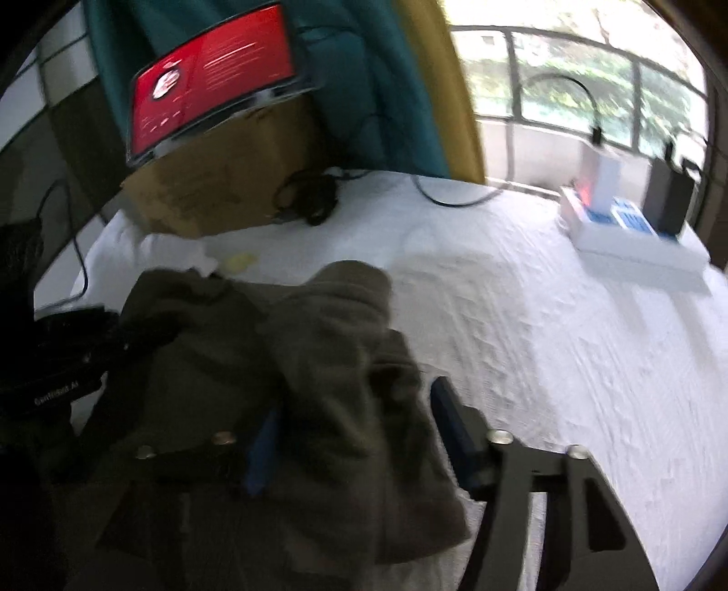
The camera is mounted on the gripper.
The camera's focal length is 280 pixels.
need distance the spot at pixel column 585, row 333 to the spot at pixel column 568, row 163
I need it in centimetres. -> 161.5 centimeters.
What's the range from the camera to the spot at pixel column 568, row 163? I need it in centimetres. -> 108.3 centimeters.
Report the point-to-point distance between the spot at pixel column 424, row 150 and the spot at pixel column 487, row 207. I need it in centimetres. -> 9.9 centimeters.
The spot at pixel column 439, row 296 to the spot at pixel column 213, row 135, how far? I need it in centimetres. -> 26.4 centimeters.
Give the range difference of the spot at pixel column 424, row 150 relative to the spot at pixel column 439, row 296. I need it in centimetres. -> 8.9 centimeters.
